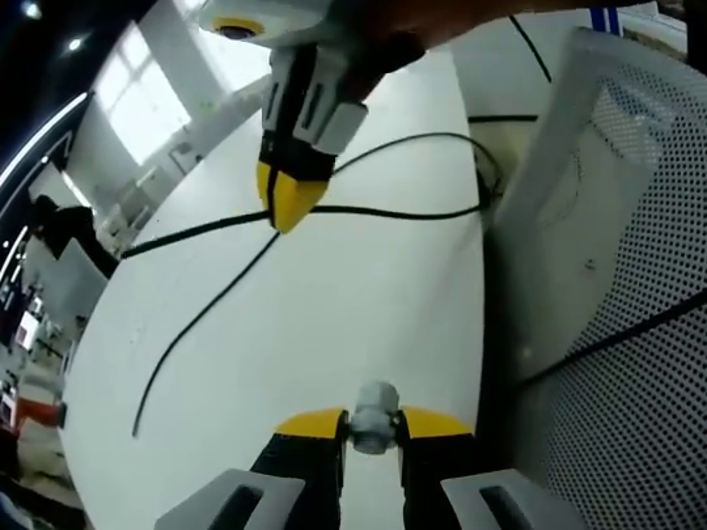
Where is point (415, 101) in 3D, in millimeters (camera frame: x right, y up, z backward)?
(154, 431, -621)

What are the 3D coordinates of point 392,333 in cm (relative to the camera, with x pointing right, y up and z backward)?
(3.5, -6.2, -24.6)

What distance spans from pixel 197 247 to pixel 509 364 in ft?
1.875

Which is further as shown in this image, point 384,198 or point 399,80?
point 399,80

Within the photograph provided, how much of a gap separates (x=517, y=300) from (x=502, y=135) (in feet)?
6.579

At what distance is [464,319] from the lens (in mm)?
227

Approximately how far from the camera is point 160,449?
0.787ft

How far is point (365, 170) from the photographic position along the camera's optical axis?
1.471 feet

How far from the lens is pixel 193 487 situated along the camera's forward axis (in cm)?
19.6

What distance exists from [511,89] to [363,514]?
2447 mm

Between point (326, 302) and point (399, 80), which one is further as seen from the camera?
point (399, 80)

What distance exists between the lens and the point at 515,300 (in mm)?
218

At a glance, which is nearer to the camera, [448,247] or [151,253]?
[448,247]

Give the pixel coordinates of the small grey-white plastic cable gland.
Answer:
(376, 407)

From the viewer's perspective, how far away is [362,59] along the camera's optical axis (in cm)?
11.0

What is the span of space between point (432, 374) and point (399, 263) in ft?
0.417

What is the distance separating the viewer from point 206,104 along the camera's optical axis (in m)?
2.132

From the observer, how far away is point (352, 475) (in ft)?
0.568
